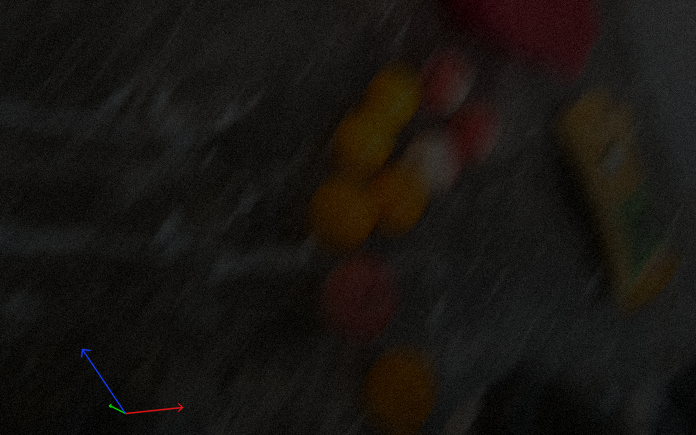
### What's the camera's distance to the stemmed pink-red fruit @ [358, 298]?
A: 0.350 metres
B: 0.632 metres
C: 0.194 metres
C

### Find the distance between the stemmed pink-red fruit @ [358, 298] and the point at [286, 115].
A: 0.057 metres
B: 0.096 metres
B

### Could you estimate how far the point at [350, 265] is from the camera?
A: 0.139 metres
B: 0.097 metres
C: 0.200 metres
C

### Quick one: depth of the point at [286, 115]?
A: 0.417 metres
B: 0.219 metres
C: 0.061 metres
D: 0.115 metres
B

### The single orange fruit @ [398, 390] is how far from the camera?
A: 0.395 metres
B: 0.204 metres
B

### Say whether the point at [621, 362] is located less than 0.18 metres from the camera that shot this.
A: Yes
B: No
B

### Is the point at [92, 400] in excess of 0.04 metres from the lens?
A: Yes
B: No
A

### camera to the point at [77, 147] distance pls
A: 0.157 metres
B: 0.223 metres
A

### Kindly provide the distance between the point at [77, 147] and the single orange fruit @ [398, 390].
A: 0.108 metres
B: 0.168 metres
B

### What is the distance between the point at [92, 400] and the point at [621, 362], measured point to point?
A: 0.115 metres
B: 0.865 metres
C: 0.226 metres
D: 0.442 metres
D

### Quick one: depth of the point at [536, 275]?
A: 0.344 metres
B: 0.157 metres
A

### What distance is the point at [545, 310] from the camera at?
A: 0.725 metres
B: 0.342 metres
B

